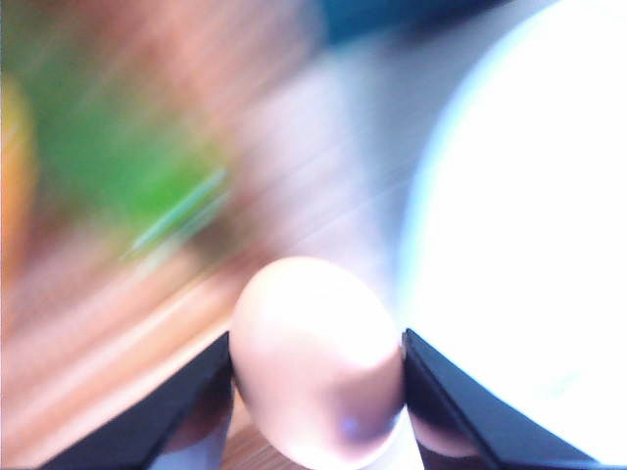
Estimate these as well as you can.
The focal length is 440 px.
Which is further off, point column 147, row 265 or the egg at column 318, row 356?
My answer is point column 147, row 265.
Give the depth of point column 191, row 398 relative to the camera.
It's 0.084 metres away.
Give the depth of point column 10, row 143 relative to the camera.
Around 0.166 metres.
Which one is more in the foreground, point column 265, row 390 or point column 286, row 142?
Looks like point column 265, row 390.
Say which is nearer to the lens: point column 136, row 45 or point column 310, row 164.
Point column 136, row 45, by the look of it.
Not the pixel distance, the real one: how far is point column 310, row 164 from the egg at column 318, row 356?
approx 0.145 metres
